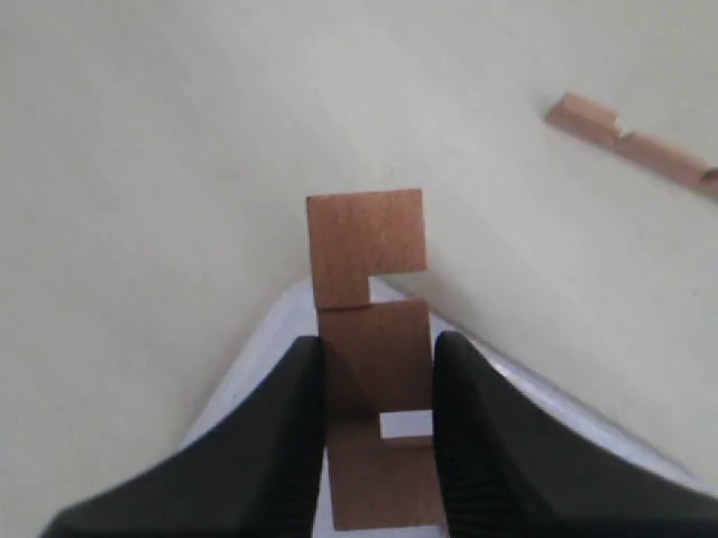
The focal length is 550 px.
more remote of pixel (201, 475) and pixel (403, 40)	Pixel (403, 40).
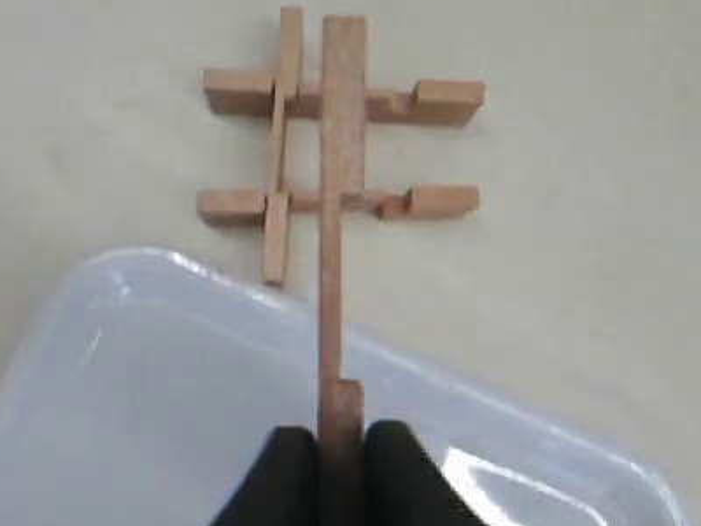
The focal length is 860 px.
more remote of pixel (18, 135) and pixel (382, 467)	Pixel (18, 135).
